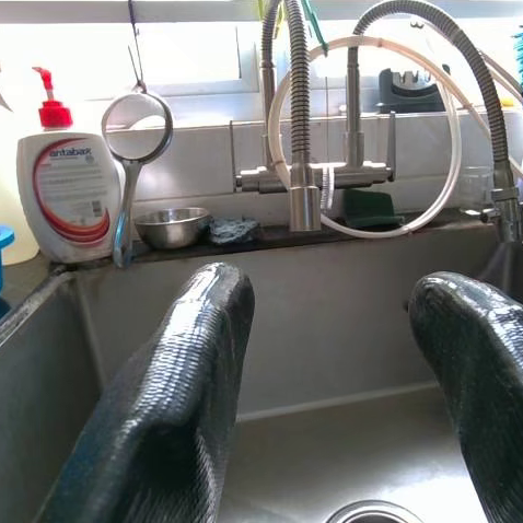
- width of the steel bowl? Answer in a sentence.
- I'd put it at 73 millimetres.
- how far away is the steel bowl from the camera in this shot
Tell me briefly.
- 461 millimetres from the camera.
